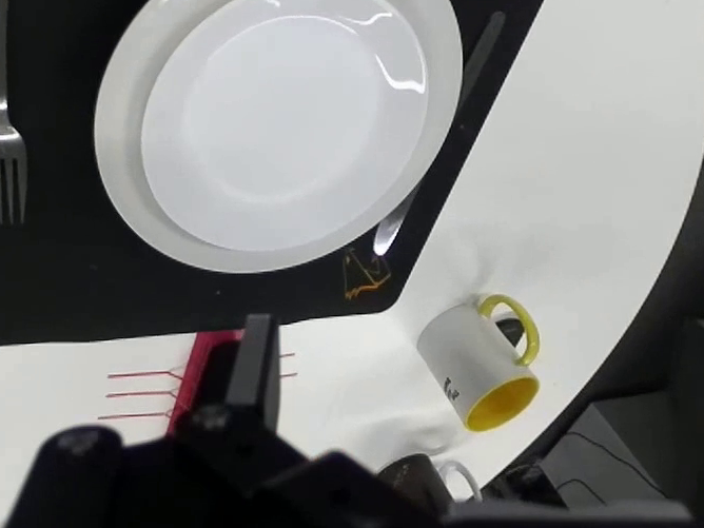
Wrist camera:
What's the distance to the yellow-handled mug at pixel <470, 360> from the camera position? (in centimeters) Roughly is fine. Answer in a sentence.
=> From where the picture was taken, the yellow-handled mug at pixel <470, 360> is about 68 centimetres away.
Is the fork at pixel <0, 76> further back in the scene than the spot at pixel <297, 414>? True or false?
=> false
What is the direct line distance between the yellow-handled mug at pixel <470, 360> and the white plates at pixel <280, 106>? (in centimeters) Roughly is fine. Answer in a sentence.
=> From the yellow-handled mug at pixel <470, 360> to the white plates at pixel <280, 106> it is 33 centimetres.
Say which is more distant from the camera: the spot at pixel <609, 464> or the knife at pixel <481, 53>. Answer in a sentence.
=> In terms of distance to the camera, between the spot at pixel <609, 464> and the knife at pixel <481, 53> the larger belongs to the spot at pixel <609, 464>.
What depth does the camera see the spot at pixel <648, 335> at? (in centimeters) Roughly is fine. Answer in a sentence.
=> The camera depth at the spot at pixel <648, 335> is 277 centimetres.
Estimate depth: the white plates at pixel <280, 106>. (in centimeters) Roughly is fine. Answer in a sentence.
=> The depth of the white plates at pixel <280, 106> is 46 centimetres.
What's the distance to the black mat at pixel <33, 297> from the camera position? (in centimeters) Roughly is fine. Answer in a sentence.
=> Relative to the camera, the black mat at pixel <33, 297> sits at a depth of 48 centimetres.
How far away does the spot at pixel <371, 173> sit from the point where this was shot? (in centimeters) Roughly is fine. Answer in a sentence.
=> The image puts the spot at pixel <371, 173> at a depth of 52 centimetres.
